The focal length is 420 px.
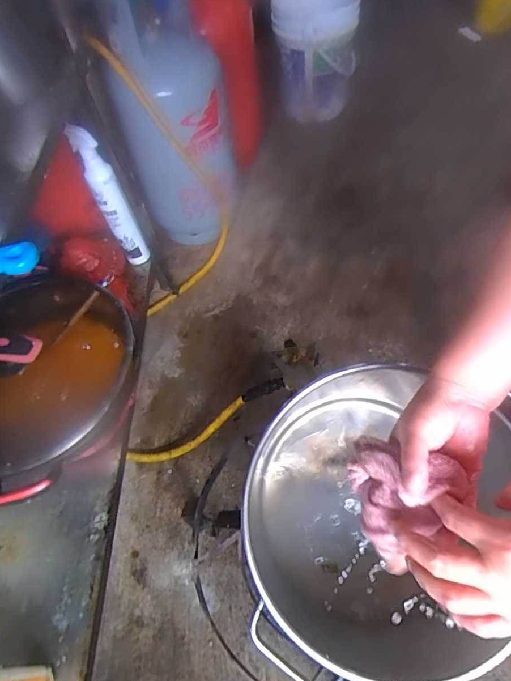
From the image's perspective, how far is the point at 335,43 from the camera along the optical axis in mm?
1483

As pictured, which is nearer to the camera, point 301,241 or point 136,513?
point 136,513

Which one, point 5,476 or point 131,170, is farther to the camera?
point 131,170

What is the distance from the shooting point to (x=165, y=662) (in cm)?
75.1

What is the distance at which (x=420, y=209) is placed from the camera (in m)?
1.403

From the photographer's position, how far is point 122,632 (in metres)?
0.786

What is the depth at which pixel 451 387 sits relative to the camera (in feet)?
1.203

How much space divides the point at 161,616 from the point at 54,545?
0.821ft

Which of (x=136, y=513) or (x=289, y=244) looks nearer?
(x=136, y=513)

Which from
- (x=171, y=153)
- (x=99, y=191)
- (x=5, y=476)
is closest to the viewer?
(x=5, y=476)

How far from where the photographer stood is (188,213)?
4.030ft

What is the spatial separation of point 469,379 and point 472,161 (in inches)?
55.47

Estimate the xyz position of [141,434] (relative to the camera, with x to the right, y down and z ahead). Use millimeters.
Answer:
(-273, 228, 1013)

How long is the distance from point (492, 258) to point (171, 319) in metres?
0.903

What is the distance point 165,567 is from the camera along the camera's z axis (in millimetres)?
837

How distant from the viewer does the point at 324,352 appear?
1.115 m

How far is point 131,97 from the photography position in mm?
950

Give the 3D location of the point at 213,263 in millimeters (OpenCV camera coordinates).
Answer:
(-129, -235, 1309)

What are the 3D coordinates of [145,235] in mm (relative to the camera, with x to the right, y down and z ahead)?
(-278, -267, 1091)

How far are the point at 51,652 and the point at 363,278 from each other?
107.6 cm

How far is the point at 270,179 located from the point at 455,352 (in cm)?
129.1

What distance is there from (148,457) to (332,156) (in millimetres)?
1361

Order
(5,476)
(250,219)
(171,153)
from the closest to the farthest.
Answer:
(5,476) → (171,153) → (250,219)
